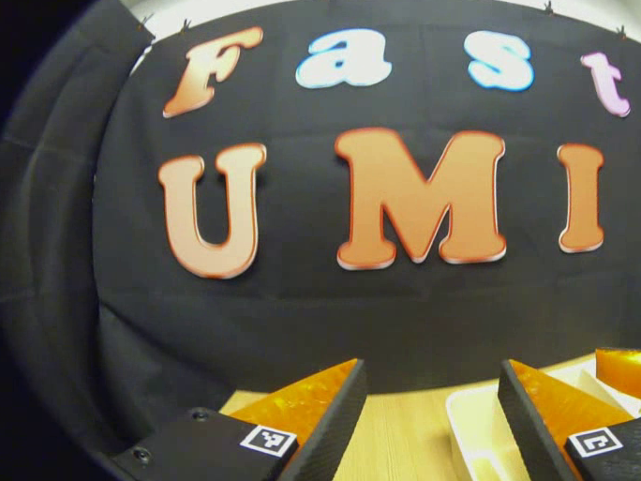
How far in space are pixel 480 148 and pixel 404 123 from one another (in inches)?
7.17

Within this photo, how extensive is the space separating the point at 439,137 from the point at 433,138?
13 mm

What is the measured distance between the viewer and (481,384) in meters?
0.63

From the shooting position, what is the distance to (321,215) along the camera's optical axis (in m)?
0.65

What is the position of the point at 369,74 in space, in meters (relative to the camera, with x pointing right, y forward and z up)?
(0.079, 0.595, 0.435)

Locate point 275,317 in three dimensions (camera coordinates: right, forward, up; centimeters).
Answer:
(-11.9, 70.2, -20.4)

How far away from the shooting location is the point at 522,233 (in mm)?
575

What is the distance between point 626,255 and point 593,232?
18.0 cm

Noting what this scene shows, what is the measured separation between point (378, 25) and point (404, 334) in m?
0.88

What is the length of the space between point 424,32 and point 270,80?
16.06 inches

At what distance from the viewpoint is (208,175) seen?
0.70 m

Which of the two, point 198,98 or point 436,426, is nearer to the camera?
point 436,426

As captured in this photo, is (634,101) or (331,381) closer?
(331,381)

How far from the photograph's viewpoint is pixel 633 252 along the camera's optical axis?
1.608ft

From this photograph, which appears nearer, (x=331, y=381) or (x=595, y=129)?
(x=331, y=381)

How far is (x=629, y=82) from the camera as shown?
41.1cm

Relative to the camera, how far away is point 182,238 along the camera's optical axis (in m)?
0.73

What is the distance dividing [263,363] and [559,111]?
107.2 centimetres

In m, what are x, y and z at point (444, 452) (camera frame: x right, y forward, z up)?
(0.190, 0.413, -0.477)

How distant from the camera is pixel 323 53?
0.61 metres

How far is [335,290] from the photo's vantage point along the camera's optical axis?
66.3 cm
